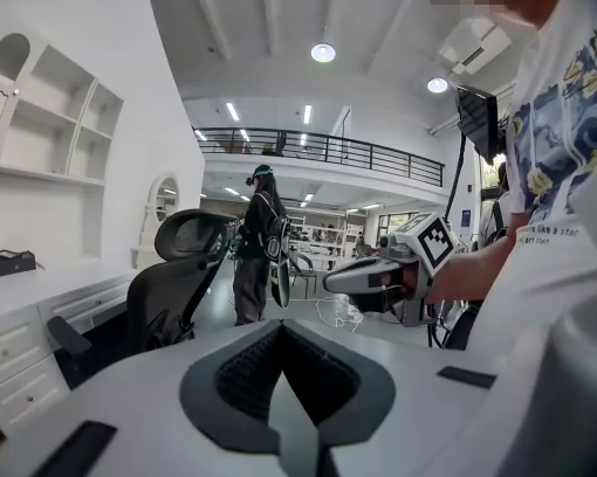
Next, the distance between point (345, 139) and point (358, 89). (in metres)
Close to 1.87 m.
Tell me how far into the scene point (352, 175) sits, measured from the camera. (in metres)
Estimated at 4.50 m.
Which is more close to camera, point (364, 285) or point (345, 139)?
Should be point (364, 285).
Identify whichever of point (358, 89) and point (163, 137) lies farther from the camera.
Point (358, 89) is further away.
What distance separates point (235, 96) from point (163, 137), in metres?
It's about 4.72 m.
